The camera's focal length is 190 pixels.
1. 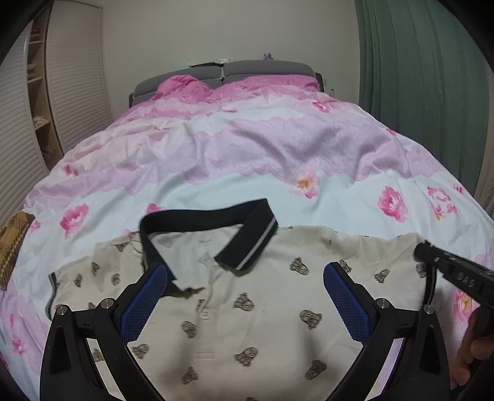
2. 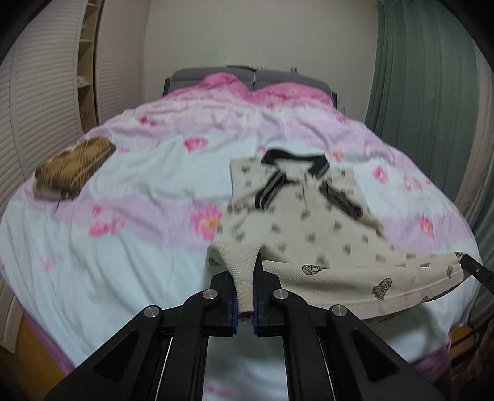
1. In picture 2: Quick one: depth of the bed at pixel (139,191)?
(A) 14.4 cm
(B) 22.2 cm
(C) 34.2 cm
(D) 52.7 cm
C
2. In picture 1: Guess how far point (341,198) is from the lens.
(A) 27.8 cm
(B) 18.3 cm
A
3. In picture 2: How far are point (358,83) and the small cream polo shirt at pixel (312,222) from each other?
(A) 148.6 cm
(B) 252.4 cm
B
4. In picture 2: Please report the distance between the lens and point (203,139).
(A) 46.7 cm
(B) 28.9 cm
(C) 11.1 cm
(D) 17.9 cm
A
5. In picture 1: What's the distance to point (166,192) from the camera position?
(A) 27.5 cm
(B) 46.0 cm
A
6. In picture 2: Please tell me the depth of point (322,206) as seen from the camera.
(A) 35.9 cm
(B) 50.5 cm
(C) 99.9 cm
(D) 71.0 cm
A
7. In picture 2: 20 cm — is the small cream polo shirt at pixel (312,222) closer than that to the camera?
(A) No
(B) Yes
A
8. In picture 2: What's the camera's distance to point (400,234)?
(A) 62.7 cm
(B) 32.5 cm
B
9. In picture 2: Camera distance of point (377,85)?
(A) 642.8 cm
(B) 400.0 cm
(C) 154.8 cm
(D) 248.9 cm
C
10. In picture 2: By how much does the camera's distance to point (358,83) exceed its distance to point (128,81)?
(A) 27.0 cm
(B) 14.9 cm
A
